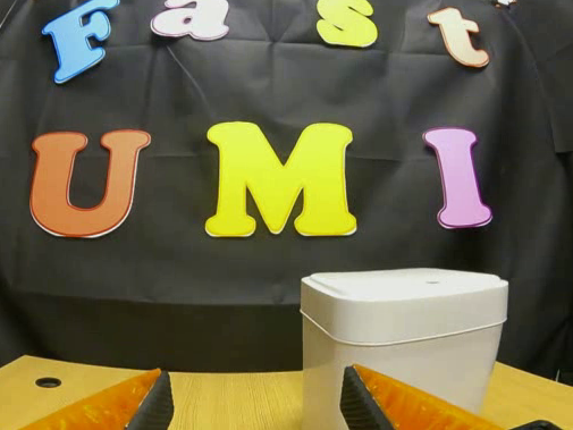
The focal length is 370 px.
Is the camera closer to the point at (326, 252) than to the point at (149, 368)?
nope
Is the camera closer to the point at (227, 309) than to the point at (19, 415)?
nope
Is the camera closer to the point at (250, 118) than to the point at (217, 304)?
nope
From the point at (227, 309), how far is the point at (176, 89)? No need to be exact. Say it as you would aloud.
fifty-eight centimetres
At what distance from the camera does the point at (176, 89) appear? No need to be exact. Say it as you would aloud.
seventy-nine centimetres
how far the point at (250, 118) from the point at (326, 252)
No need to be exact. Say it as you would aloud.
thirty-eight centimetres
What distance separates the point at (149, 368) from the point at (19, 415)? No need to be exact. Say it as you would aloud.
thirty-two centimetres
